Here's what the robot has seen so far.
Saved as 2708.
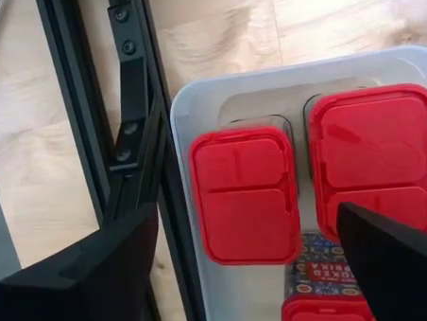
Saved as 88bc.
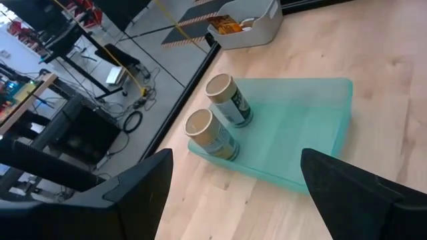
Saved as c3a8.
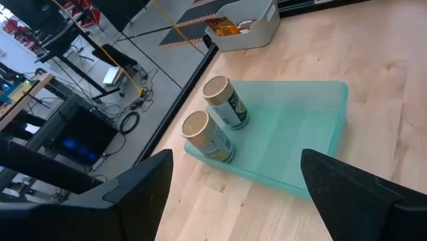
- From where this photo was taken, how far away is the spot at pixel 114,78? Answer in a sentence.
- The camera is 116.0 in from the spot at pixel 114,78.
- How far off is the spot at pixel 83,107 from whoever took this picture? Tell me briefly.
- About 85.3 in.
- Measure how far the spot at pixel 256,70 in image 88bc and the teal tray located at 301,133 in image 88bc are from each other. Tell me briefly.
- Just about 9.2 in.
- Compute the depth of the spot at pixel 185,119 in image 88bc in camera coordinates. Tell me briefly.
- Looks like 23.2 in.
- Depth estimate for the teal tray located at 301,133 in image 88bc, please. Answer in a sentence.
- It's roughly 15.4 in from the lens.
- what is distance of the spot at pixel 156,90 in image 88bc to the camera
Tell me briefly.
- 101.4 in.
